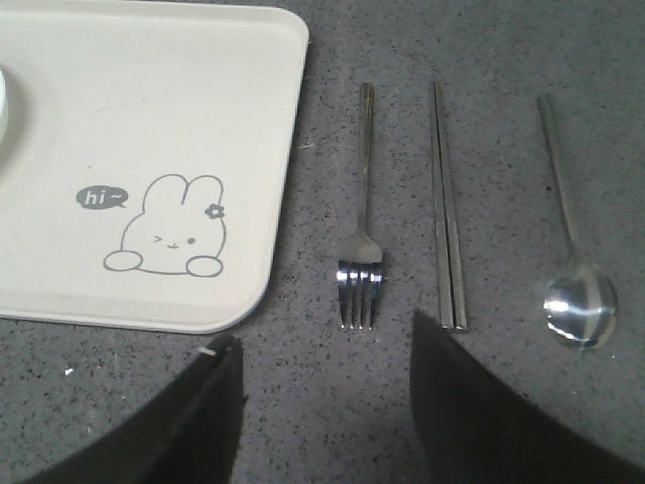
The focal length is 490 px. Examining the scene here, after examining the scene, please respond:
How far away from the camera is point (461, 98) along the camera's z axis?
13.76 inches

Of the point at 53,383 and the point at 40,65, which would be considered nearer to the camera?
the point at 53,383

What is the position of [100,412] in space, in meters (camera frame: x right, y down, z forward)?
(-0.105, 0.088, 0.240)

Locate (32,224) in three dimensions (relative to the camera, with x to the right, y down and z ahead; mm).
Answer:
(-170, -3, 297)

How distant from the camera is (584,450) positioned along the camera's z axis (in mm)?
67

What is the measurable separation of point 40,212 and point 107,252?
0.05 metres

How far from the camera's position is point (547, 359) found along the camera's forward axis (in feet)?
0.82

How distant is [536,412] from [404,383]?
173 mm

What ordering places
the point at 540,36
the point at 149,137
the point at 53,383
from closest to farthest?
the point at 53,383 → the point at 149,137 → the point at 540,36

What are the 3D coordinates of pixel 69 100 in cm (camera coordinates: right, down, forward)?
(-17.6, -9.1, 35.2)

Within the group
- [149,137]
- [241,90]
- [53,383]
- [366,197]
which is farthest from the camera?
[241,90]

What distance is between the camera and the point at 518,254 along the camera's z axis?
0.28m

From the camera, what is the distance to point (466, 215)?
0.972ft

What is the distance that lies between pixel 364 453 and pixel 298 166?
0.17 metres

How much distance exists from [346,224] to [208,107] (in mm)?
136

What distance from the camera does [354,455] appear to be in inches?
8.95

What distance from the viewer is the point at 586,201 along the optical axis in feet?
0.98

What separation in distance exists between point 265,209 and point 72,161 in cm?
13.2

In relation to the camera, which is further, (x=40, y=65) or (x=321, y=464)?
(x=40, y=65)

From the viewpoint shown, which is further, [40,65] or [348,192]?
[40,65]

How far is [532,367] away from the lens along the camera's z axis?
0.810 feet

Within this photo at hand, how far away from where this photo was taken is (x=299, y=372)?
0.25 metres

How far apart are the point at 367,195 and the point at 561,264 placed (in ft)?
0.38
